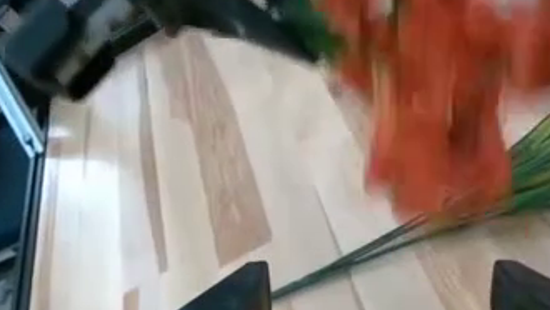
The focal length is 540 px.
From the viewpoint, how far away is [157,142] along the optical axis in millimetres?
570

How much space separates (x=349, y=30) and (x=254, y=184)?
0.796ft

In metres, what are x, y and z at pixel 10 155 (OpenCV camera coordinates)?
(-0.697, 0.006, 1.521)

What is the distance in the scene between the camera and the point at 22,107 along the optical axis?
0.71 m

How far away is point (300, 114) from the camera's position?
0.48 metres

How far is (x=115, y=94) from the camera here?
68.7 cm

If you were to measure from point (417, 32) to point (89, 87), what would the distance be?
162 mm

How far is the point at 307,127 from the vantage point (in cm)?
46.6

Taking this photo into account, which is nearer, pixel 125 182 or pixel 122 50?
pixel 125 182

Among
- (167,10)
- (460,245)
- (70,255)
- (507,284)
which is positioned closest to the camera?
(507,284)

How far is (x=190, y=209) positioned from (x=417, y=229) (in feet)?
0.69

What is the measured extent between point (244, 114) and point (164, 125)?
0.344 feet

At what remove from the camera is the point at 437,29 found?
21.0cm

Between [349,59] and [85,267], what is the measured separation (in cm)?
36.3

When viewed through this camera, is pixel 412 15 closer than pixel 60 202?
Yes

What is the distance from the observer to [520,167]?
31.7 centimetres

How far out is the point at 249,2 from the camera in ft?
0.79

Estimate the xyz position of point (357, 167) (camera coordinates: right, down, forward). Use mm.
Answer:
(64, 10, 407)

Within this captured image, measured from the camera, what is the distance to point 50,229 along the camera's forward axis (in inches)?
22.35

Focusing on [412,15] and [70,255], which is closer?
[412,15]

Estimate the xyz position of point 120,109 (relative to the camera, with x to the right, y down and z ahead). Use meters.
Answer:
(-0.176, -0.052, 0.656)

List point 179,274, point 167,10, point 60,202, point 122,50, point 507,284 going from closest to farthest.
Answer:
point 507,284 < point 167,10 < point 179,274 < point 60,202 < point 122,50

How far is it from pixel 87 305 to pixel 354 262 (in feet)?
0.80
